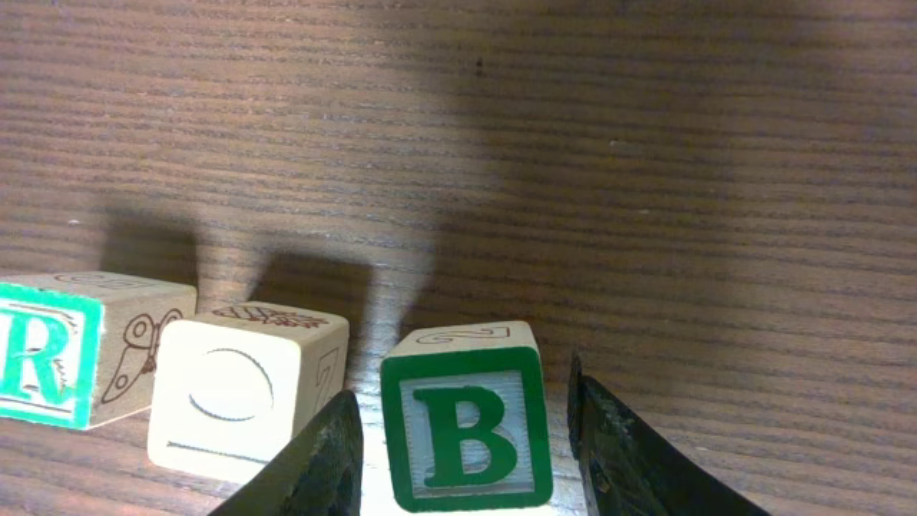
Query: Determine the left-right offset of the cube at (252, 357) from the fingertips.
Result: left: 3.9 cm
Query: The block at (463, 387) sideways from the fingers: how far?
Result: right: 0.2 cm
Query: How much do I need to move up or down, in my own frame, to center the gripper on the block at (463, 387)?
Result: up: 1.5 cm
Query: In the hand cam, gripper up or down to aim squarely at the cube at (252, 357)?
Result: up
